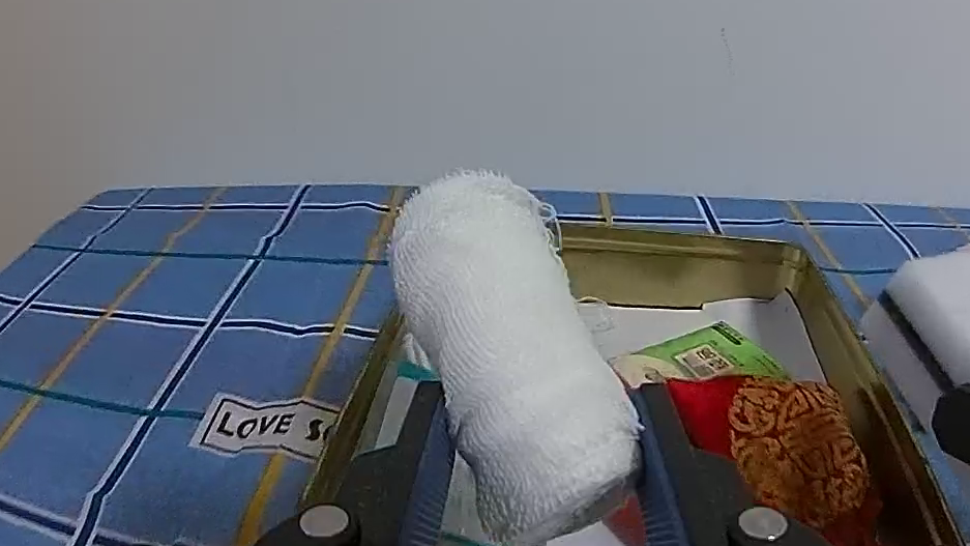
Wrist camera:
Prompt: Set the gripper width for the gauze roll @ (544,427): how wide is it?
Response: approximately 1.1 in

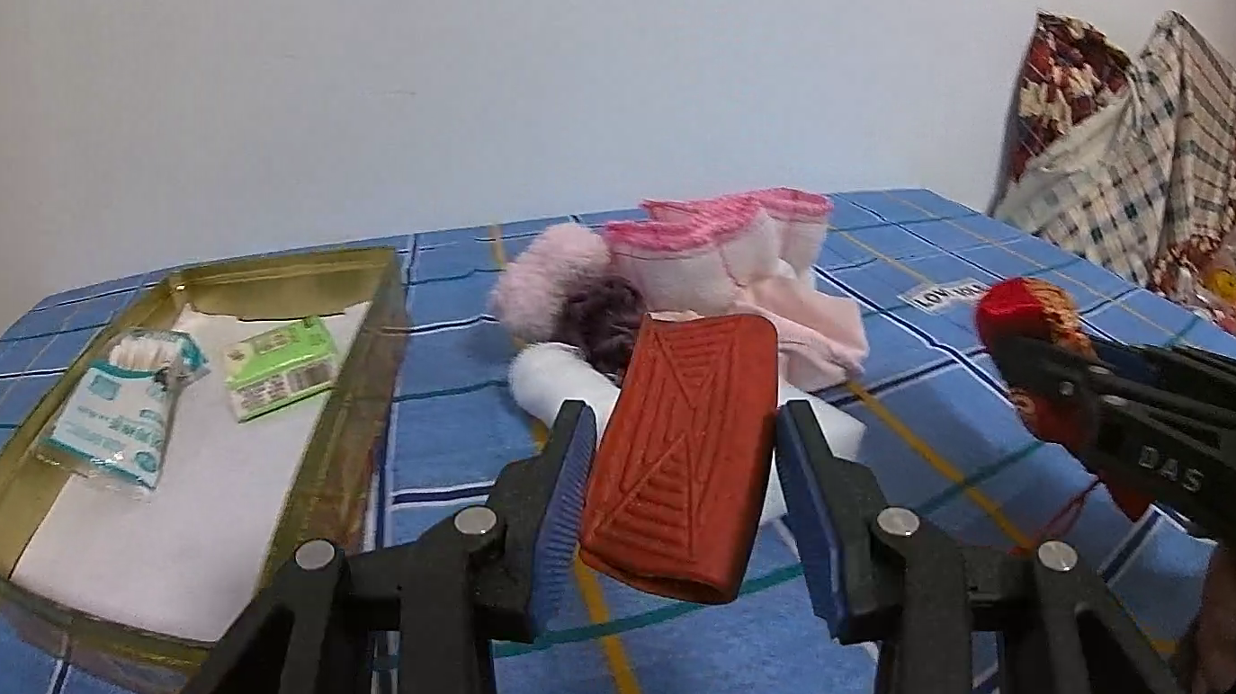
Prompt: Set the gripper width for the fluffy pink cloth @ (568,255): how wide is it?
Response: approximately 1.3 in

